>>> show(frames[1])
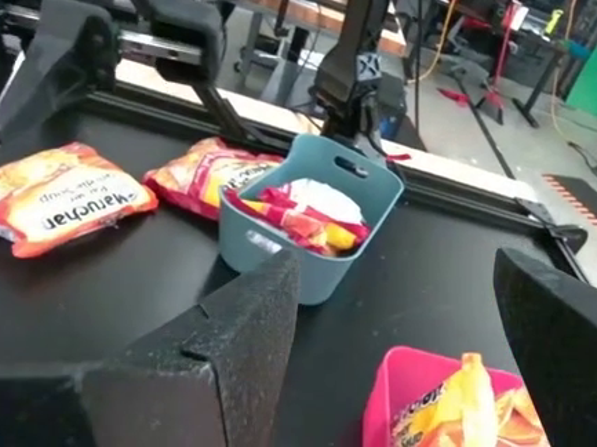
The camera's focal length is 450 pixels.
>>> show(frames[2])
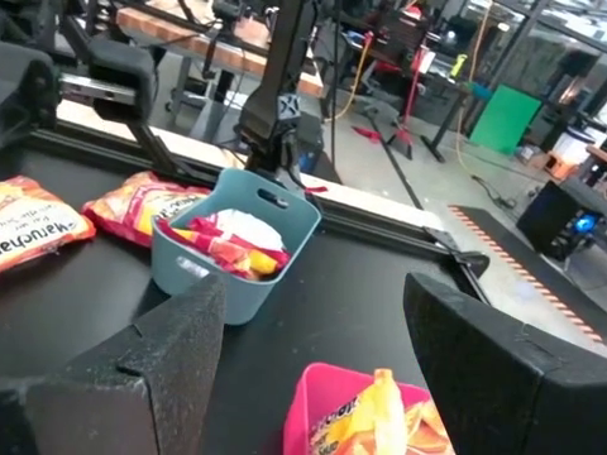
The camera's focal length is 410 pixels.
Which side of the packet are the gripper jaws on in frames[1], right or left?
right
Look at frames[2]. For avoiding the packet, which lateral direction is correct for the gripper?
right
